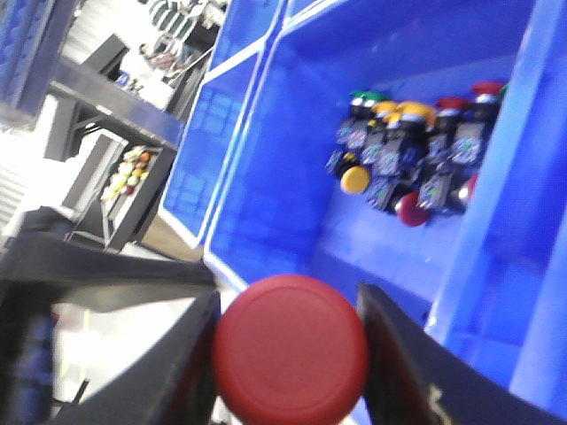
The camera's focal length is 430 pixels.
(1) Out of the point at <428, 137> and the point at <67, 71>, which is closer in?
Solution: The point at <428, 137> is closest.
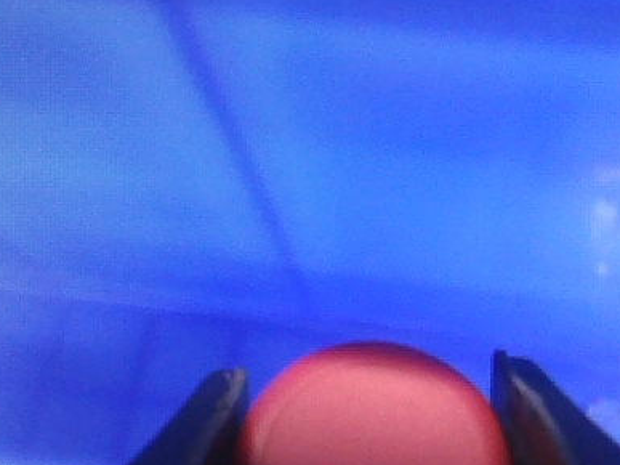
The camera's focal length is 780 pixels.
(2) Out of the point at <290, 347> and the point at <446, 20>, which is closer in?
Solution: The point at <446, 20> is closest.
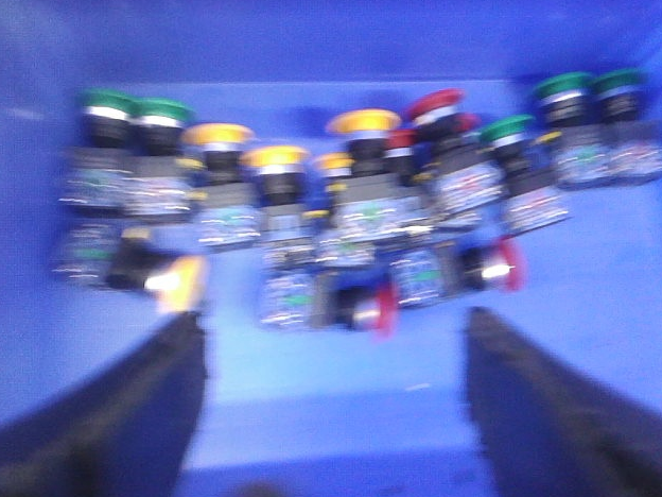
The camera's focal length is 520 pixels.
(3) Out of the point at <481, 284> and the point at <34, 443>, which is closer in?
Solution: The point at <34, 443> is closest.
